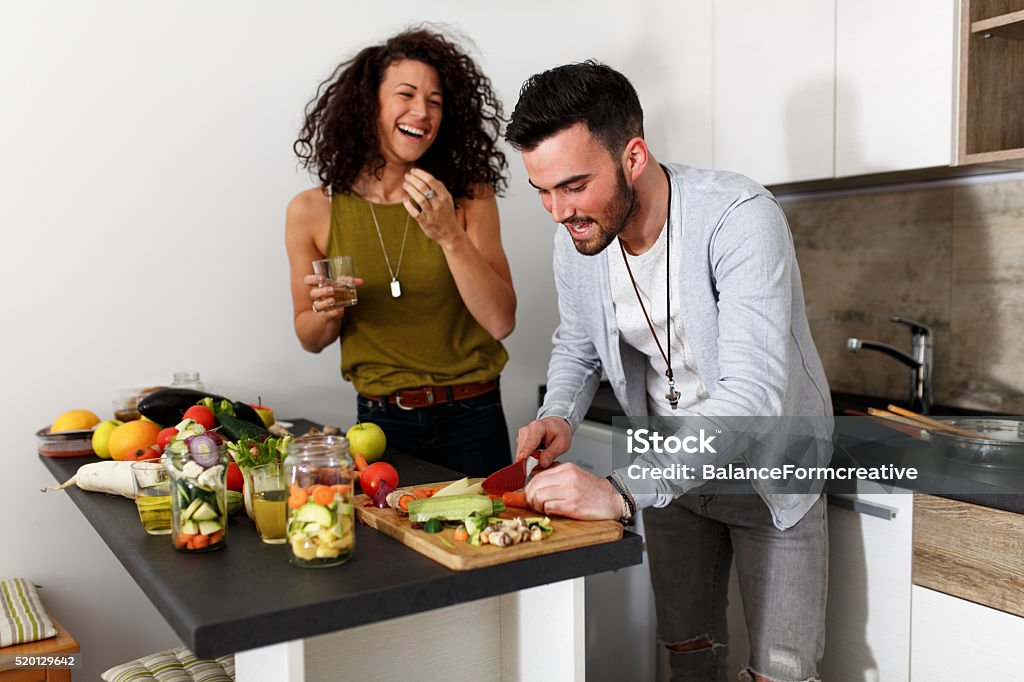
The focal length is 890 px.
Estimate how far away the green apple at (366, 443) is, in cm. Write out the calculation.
Edges: (369, 422), (369, 464)
Physical size: about 8.5 cm
Size in the image = 464 - 422 = 42 px
Depth = focal length * physical size / size in the image = 890 * 8.5 / 42 = 180.1 cm
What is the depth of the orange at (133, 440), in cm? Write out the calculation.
Edges: (108, 440), (156, 440)
Physical size: about 10.0 cm
Size in the image = 156 - 108 = 48 px
Depth = focal length * physical size / size in the image = 890 * 10.0 / 48 = 185.4 cm
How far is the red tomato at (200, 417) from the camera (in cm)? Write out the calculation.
Edges: (184, 412), (215, 425)
Physical size: about 6.8 cm
Size in the image = sqrt((215 - 184)^2 + (425 - 412)^2) = 34 px
Depth = focal length * physical size / size in the image = 890 * 6.8 / 34 = 178.0 cm
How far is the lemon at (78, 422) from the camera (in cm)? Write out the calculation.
Edges: (50, 425), (100, 420)
Physical size: about 11.7 cm
Size in the image = sqrt((100 - 50)^2 + (425 - 420)^2) = 50 px
Depth = focal length * physical size / size in the image = 890 * 11.7 / 50 = 208.3 cm
